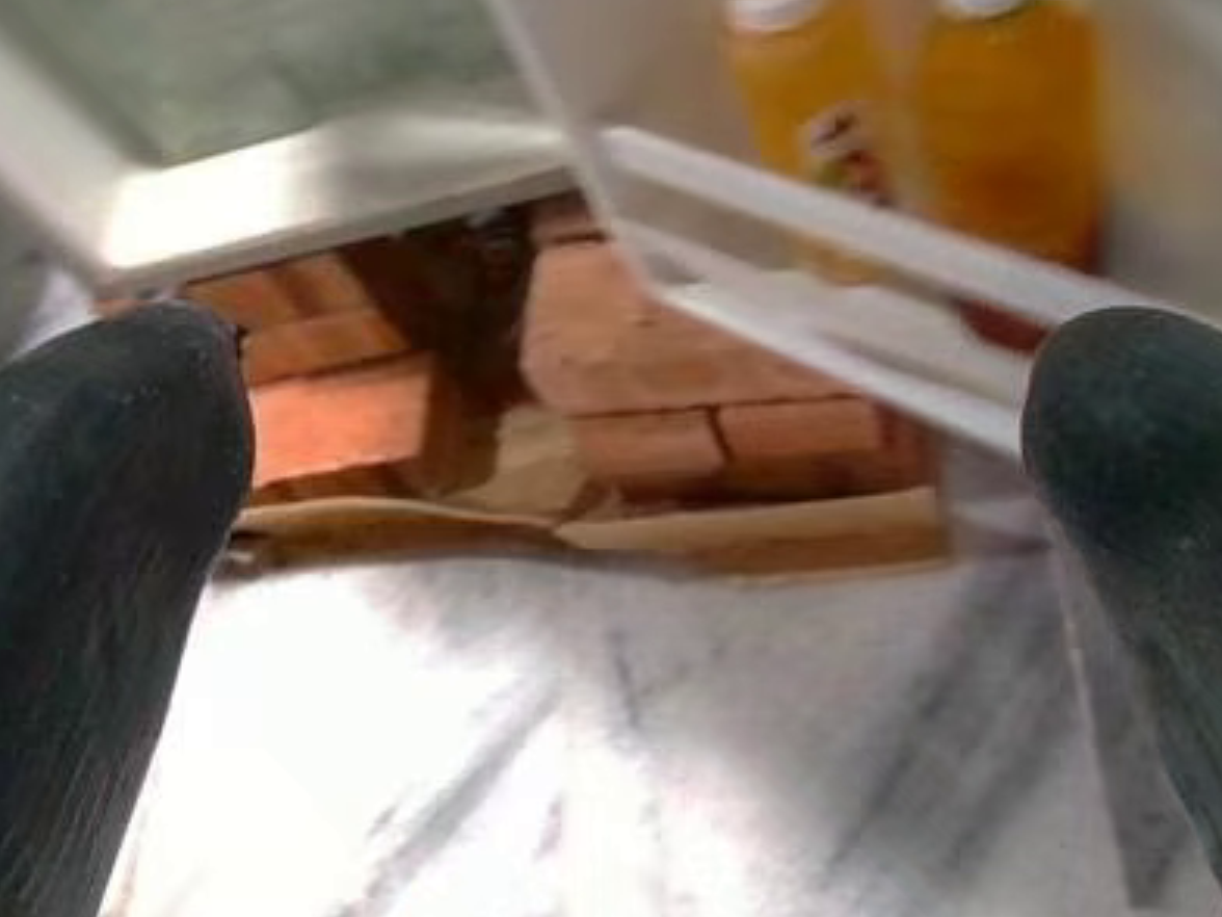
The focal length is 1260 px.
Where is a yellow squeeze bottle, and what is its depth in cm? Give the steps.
Location: (805, 67)
Edge pixels: (739, 96), (878, 51)
Span in pixels = sqrt((878 - 739)^2 + (96 - 51)^2) = 146 px
Real span: about 5.7 cm
Distance from the camera = focal length * real span / span in pixels = 1260 * 5.7 / 146 = 49.2 cm
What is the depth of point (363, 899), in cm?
82.8
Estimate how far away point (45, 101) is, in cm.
83.1
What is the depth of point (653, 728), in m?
0.83
